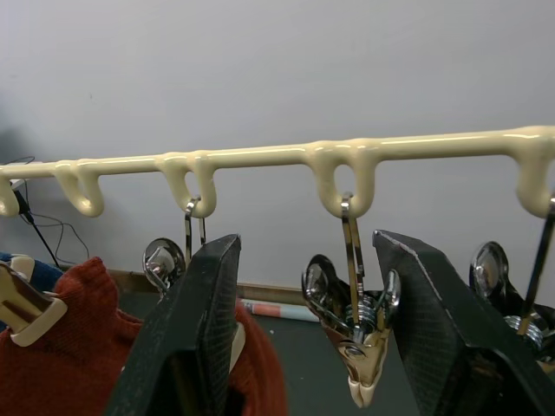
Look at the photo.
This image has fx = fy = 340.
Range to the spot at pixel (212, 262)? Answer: Approximately 7.8 cm
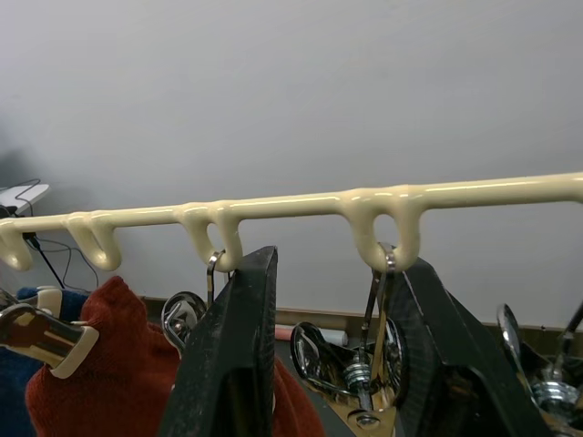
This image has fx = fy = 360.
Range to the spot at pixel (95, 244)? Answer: Approximately 9.8 cm
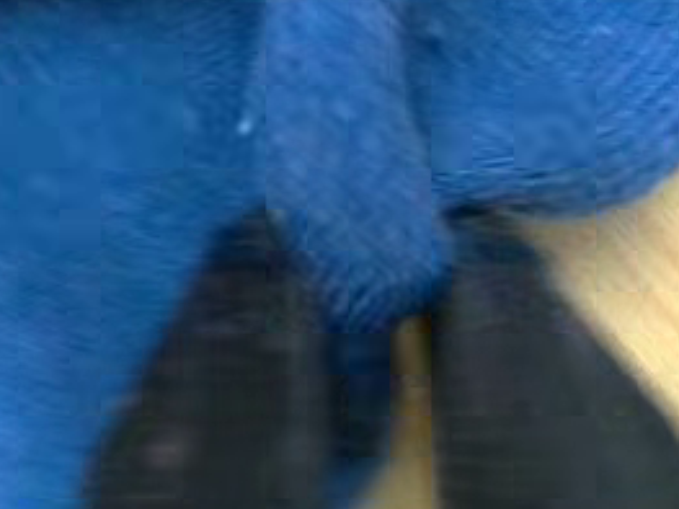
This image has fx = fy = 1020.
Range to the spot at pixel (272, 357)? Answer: Approximately 7.3 cm
